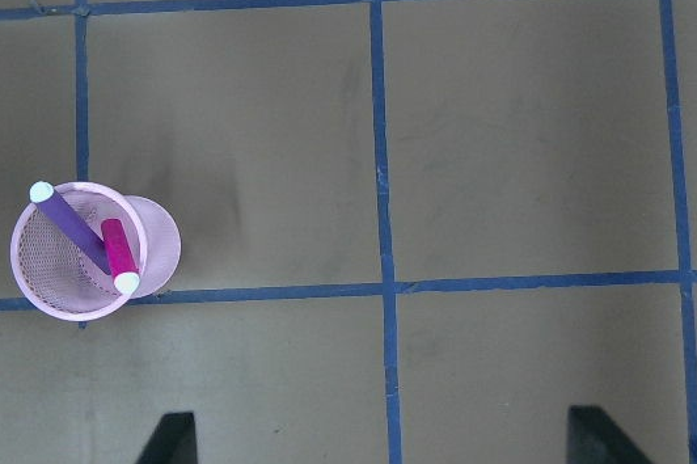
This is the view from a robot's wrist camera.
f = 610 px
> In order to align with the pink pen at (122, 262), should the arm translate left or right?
I'm going with left.
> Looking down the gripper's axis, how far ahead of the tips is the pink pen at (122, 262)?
23.6 cm or so.
